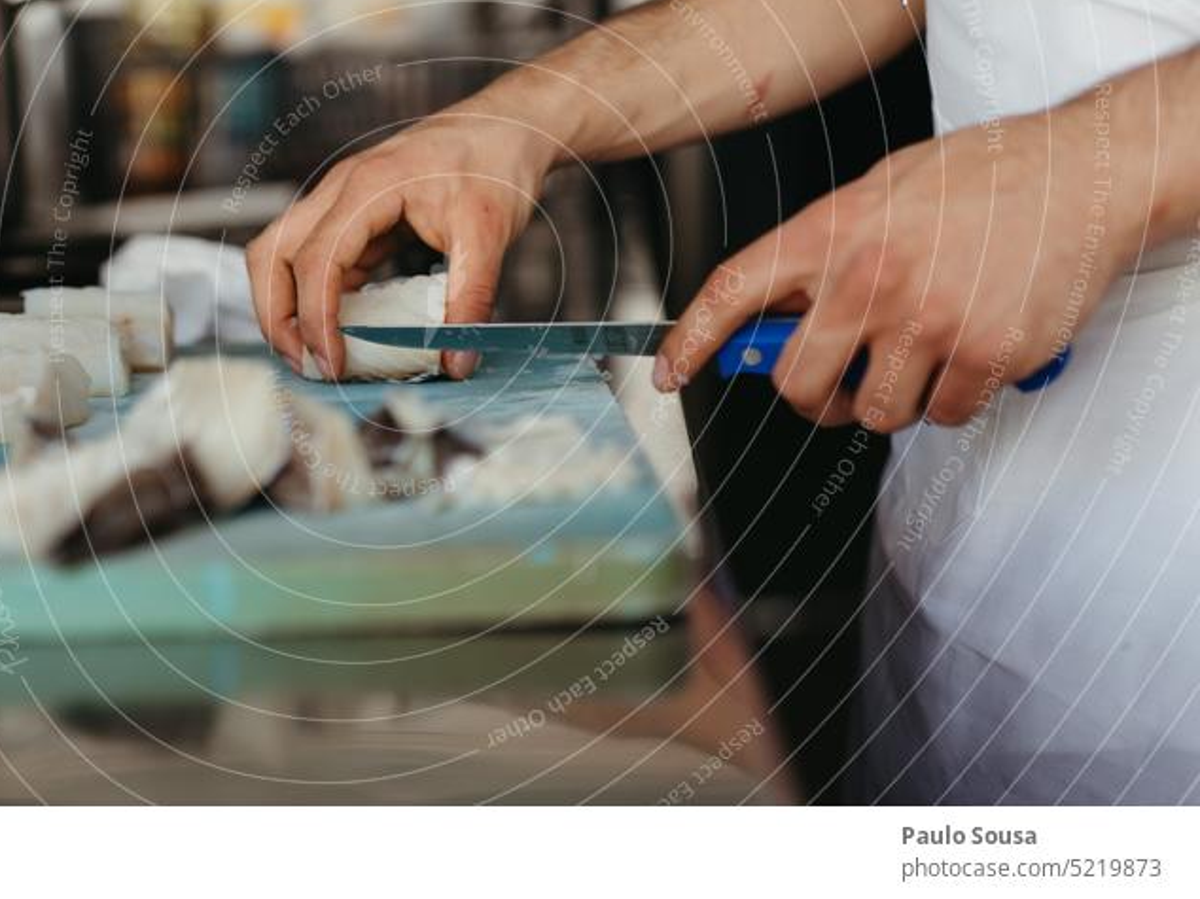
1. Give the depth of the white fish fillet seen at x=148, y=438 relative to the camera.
0.905 meters
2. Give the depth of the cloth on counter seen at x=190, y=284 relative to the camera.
1.145 meters
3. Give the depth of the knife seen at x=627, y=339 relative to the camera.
0.918 meters
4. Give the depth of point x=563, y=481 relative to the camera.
0.905 meters
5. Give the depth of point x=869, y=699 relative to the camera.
1.048 meters
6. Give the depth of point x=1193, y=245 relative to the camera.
0.934 meters
